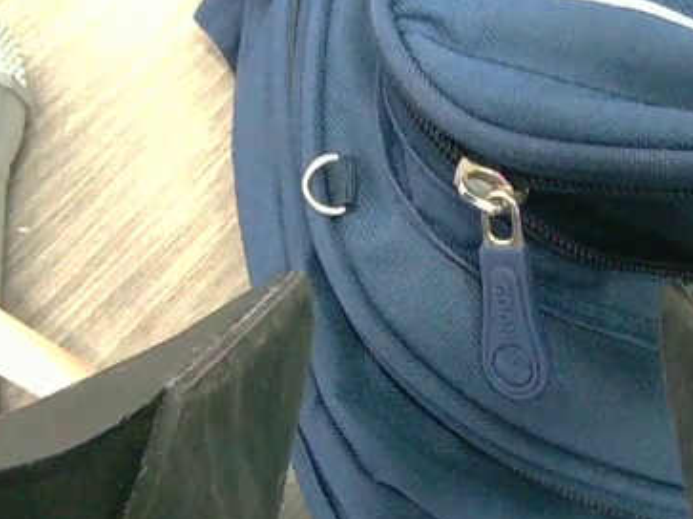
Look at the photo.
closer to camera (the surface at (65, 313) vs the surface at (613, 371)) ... The surface at (613, 371).
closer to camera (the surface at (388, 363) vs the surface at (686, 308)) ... The surface at (686, 308).
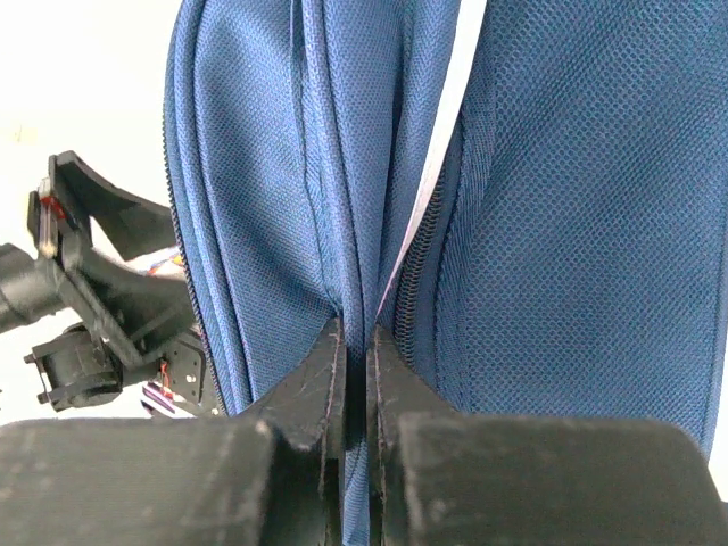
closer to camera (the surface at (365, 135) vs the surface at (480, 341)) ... The surface at (365, 135).
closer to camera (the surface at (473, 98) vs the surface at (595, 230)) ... The surface at (473, 98).
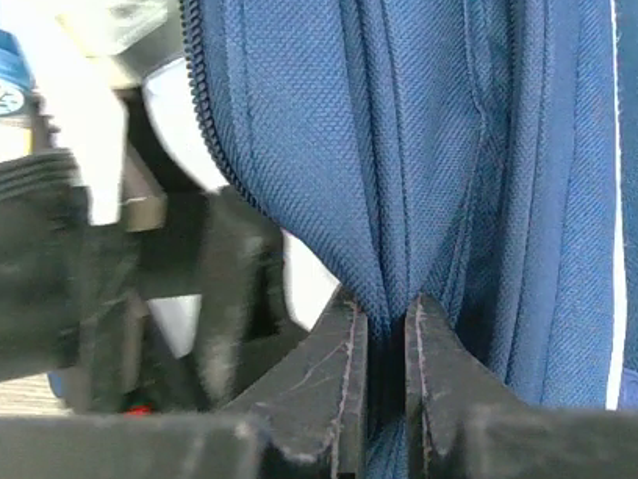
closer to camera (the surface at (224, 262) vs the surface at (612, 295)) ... The surface at (612, 295).
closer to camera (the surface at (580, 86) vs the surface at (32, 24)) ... The surface at (580, 86).
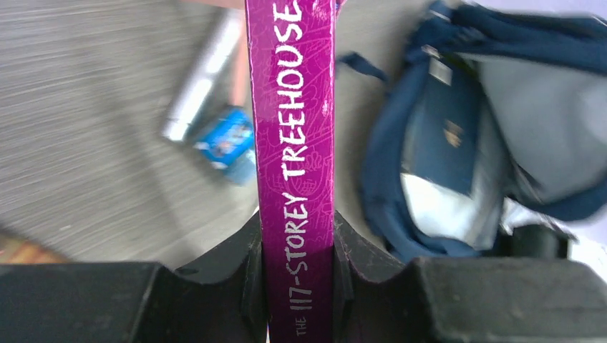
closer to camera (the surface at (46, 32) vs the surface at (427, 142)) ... The surface at (46, 32).
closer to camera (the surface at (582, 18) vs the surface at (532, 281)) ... The surface at (532, 281).
